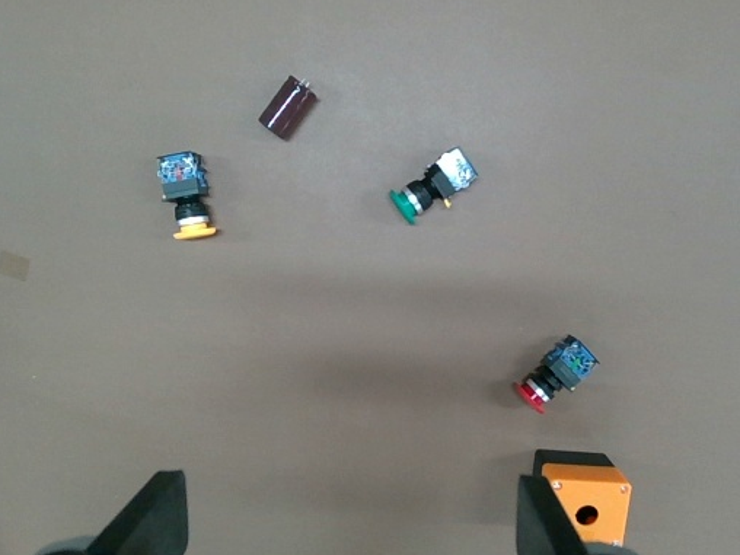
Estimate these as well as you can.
the dark cylinder at pixel (294,98) fingertip range: 417 mm
